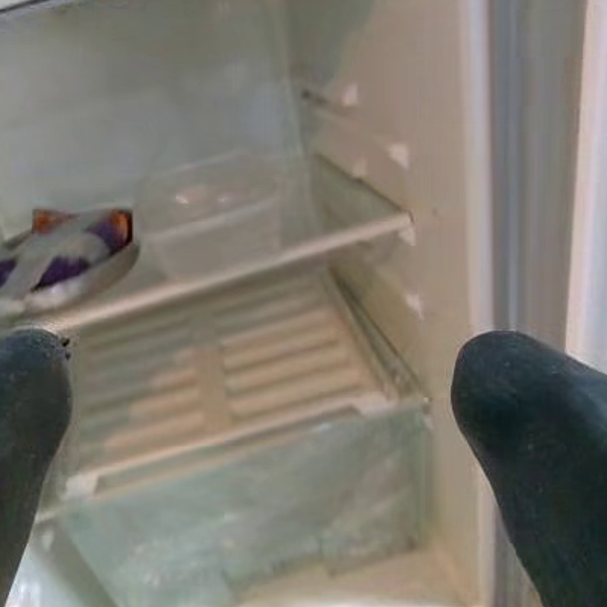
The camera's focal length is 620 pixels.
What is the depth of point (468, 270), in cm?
41.6
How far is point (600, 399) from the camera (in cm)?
7.2
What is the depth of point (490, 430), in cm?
9.1
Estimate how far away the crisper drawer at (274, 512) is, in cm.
62.4
